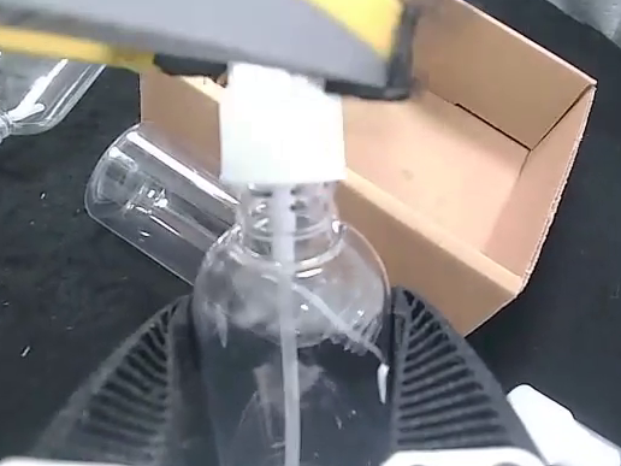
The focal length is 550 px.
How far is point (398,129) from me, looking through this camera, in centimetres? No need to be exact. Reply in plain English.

Point (398,129) lies at roughly 29 centimetres from the camera.

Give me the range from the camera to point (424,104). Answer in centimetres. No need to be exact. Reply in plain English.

In this image, the depth of point (424,104) is roughly 30 centimetres.

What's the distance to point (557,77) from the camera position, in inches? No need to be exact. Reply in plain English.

Point (557,77) appears at a camera distance of 11 inches.

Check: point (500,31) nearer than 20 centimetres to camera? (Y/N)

N

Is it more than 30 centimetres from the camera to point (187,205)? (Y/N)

N

